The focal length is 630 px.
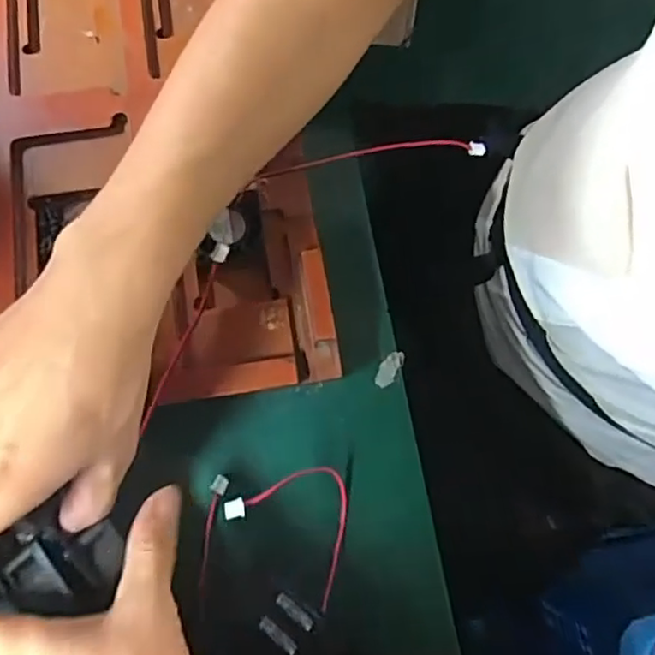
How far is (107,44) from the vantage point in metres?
0.363

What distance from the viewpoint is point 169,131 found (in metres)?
0.268

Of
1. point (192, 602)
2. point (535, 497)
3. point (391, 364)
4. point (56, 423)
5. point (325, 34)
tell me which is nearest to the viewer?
point (56, 423)

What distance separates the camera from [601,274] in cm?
37.8

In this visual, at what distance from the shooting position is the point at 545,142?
1.425 ft

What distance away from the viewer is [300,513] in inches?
14.09

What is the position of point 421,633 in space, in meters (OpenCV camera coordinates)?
(0.044, 0.145, 0.340)

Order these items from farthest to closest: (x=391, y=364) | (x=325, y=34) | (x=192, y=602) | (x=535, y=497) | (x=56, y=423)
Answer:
1. (x=535, y=497)
2. (x=391, y=364)
3. (x=192, y=602)
4. (x=325, y=34)
5. (x=56, y=423)

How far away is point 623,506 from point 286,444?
333 millimetres

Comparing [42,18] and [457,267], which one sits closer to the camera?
[42,18]

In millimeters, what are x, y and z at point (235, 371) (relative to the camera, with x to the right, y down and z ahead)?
(-48, 21, 334)

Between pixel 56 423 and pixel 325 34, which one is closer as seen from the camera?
pixel 56 423

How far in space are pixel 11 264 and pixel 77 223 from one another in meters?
0.107

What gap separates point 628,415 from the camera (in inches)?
17.02

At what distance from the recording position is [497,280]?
0.487 metres

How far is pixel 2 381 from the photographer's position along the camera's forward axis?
250mm

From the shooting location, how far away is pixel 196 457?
359 millimetres

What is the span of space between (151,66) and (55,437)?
8.95 inches

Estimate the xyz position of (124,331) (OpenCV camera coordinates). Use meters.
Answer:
(-0.085, 0.001, 0.261)

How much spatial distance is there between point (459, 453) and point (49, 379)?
0.394 metres

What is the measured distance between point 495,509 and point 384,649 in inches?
9.77

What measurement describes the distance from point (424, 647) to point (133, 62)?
0.353 m

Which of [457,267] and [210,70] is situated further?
[457,267]
